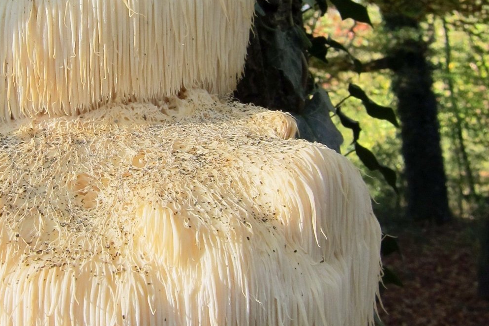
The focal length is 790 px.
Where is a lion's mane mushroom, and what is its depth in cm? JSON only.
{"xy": [147, 284], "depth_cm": 40.0}
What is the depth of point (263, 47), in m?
0.582
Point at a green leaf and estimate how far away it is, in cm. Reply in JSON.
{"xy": [319, 121], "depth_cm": 57.6}
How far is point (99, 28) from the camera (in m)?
0.459
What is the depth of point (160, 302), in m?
0.400
